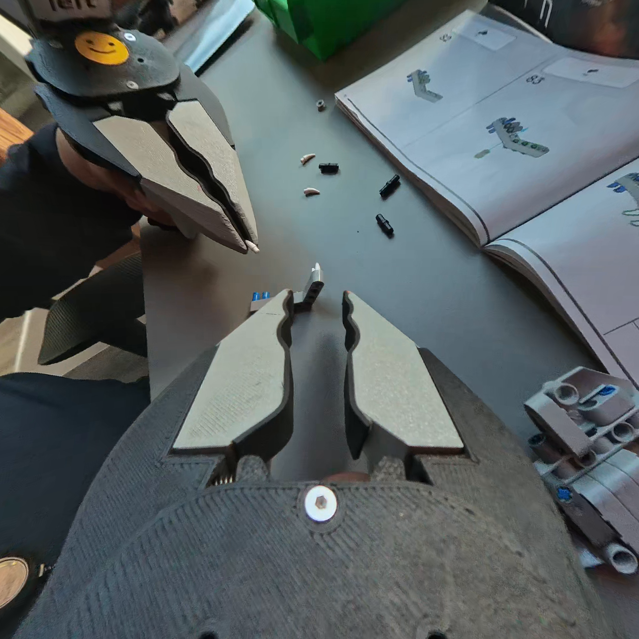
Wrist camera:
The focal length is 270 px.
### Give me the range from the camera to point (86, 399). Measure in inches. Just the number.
10.4

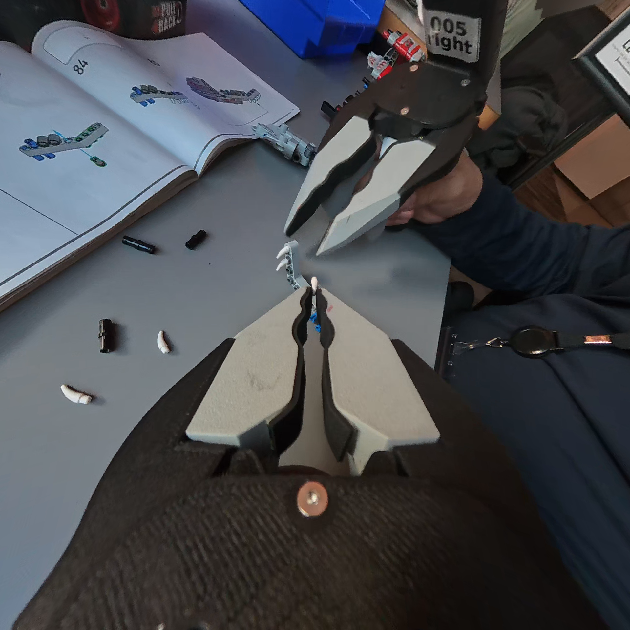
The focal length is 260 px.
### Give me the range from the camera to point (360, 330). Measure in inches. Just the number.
3.9

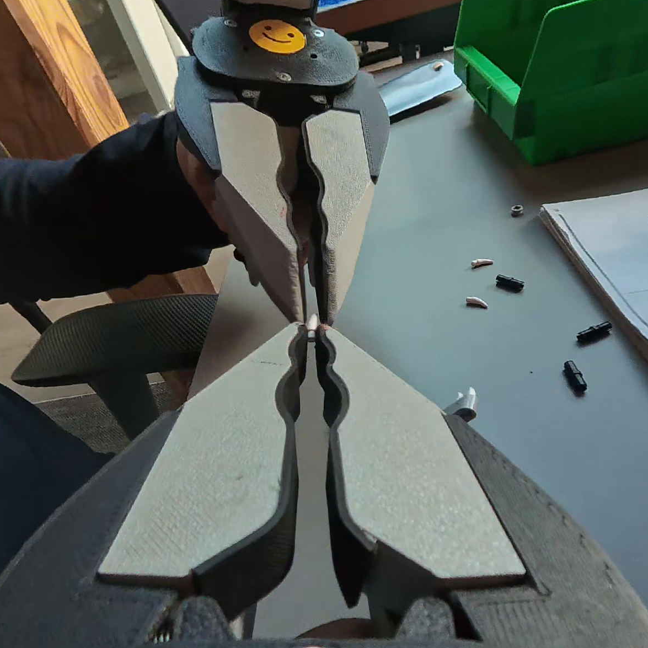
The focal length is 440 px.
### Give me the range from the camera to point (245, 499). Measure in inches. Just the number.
2.9

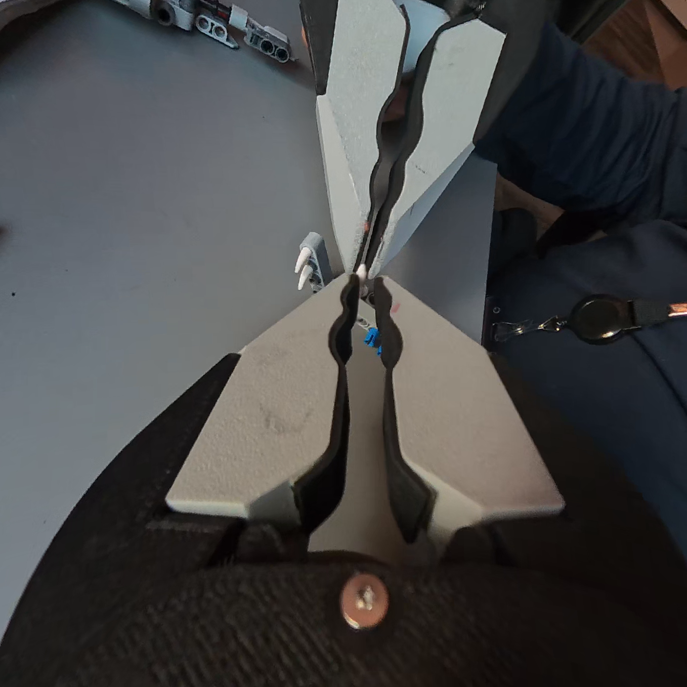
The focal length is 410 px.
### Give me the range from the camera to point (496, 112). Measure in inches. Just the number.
5.7

